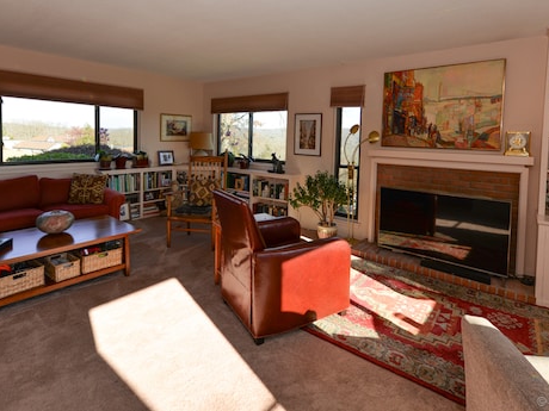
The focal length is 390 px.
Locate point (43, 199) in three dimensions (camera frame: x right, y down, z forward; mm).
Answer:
(-2976, -77, 5028)

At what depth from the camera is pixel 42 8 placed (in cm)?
325

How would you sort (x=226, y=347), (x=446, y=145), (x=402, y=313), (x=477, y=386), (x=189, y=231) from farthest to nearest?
(x=189, y=231) → (x=446, y=145) → (x=402, y=313) → (x=226, y=347) → (x=477, y=386)

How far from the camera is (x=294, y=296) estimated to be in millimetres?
2719

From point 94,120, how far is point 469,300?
18.3 feet

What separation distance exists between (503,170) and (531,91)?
0.81 meters

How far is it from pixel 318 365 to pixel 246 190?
4130mm

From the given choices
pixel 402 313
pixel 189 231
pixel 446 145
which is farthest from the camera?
pixel 189 231

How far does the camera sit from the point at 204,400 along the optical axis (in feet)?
6.95

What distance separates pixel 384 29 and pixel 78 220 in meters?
3.74

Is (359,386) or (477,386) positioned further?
(359,386)

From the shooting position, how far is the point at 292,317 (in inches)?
108

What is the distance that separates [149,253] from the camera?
465 centimetres

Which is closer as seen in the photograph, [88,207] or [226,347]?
[226,347]

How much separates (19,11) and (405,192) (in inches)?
162

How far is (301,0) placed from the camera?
9.47ft

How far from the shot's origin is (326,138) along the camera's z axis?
17.6ft

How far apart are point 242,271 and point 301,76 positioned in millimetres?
3703

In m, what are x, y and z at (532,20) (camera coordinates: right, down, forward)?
(2.16, -1.54, 3.19)

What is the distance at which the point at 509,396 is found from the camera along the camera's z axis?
3.88ft

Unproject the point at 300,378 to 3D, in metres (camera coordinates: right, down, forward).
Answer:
(0.16, 1.04, 2.32)

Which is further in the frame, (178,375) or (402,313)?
(402,313)

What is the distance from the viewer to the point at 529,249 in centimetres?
383
